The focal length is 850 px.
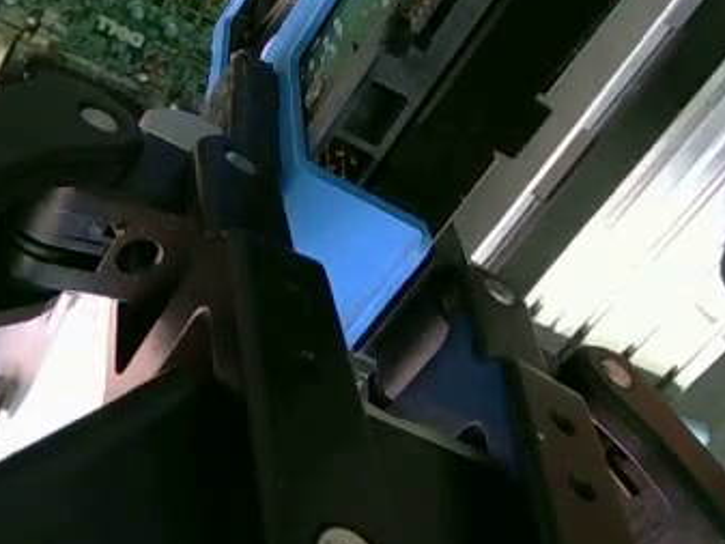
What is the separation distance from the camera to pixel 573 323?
0.589 m

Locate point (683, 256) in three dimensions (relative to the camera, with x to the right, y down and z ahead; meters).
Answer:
(0.201, -0.011, 0.566)

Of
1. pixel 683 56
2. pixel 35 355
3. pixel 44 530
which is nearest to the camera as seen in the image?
pixel 44 530

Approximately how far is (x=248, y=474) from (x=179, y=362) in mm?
27

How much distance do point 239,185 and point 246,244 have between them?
1.8cm

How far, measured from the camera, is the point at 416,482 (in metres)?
0.086

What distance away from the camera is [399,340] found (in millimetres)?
133

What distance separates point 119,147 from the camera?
0.336ft

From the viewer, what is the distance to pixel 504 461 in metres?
0.096

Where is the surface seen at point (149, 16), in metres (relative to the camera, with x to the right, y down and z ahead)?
(-0.110, -0.133, 0.424)

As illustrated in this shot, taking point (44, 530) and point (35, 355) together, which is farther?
point (35, 355)

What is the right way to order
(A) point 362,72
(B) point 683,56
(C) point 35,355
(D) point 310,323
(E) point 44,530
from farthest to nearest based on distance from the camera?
(C) point 35,355, (B) point 683,56, (A) point 362,72, (D) point 310,323, (E) point 44,530

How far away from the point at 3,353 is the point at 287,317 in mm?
521

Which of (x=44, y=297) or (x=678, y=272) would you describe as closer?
(x=44, y=297)

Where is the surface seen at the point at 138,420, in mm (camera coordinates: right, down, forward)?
(-20, 13, 75)

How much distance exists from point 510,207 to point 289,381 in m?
0.267

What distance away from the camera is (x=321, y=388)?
81 millimetres

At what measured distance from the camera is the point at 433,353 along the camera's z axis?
127 millimetres

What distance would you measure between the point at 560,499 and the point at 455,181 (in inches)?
2.50

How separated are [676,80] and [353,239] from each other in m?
0.215

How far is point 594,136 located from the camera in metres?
0.317

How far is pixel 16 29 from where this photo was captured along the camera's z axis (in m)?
0.419
